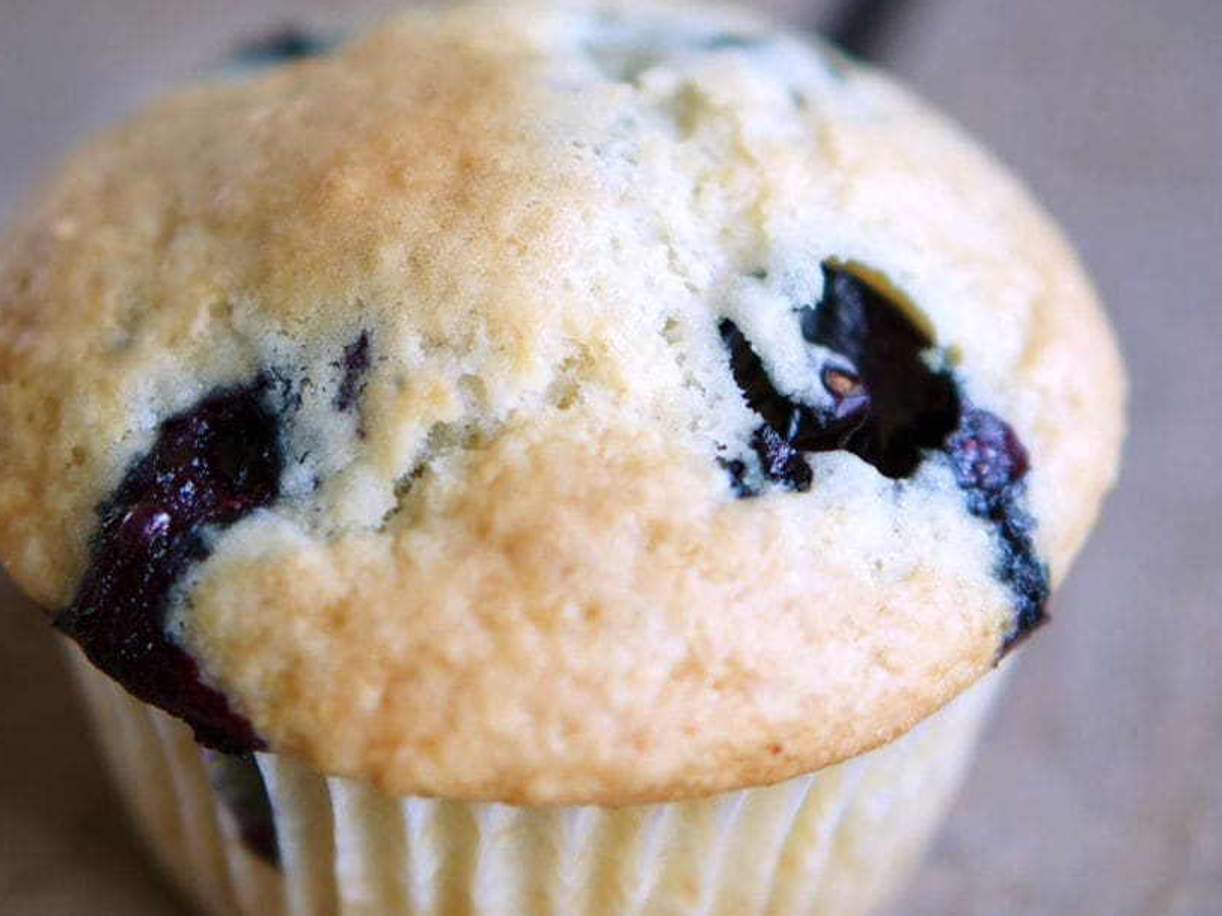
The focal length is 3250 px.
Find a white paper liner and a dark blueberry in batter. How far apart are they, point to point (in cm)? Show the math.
White paper liner: pixel (534, 877), depth ≈ 20.2 cm
Dark blueberry in batter: pixel (168, 543), depth ≈ 19.6 cm
Offset across the image ≈ 3.1 cm
Depth offset = 20.2 - 19.6 = 0.6 cm
Straight-line distance = sqrt(offset across the image^2 + depth offset^2) = sqrt(3.1^2 + 0.6^2) = 3.2 cm
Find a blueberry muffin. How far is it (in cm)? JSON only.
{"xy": [534, 488], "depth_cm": 19.4}
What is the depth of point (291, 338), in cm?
19.9
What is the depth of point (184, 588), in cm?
19.4
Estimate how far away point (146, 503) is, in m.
0.197
